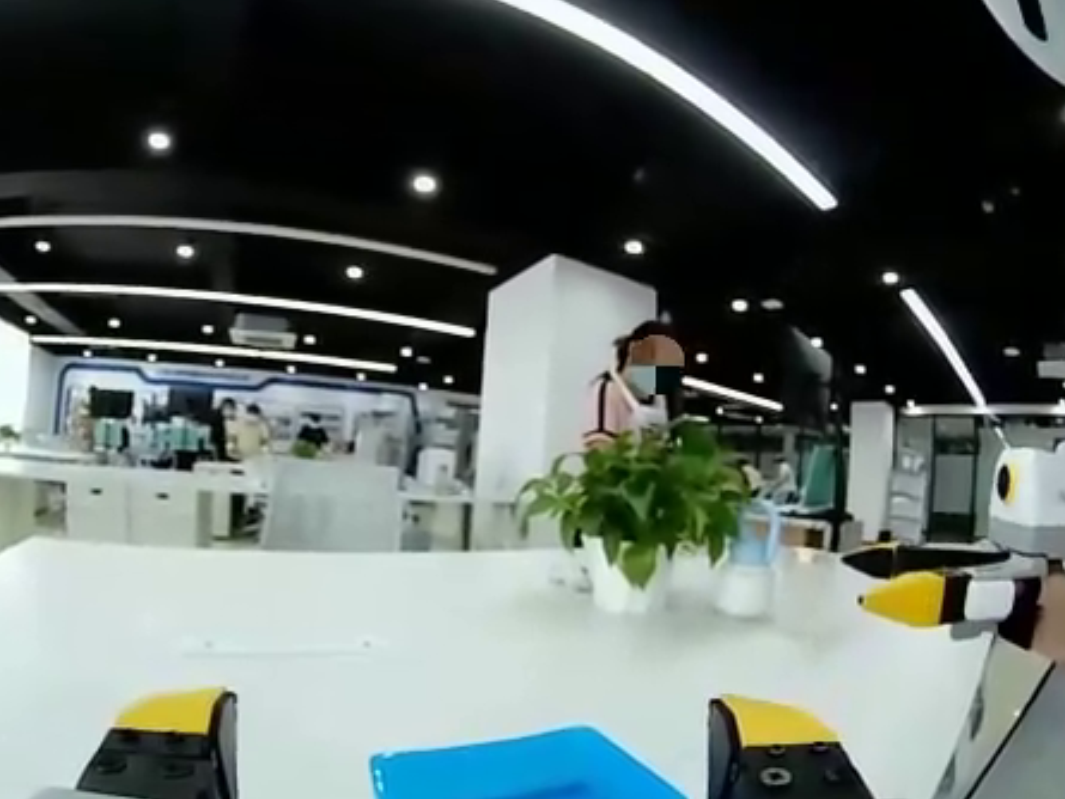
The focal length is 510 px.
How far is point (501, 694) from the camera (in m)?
0.50
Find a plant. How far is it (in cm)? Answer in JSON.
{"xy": [649, 491], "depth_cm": 72.8}
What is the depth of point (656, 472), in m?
0.75
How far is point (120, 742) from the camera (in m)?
0.07
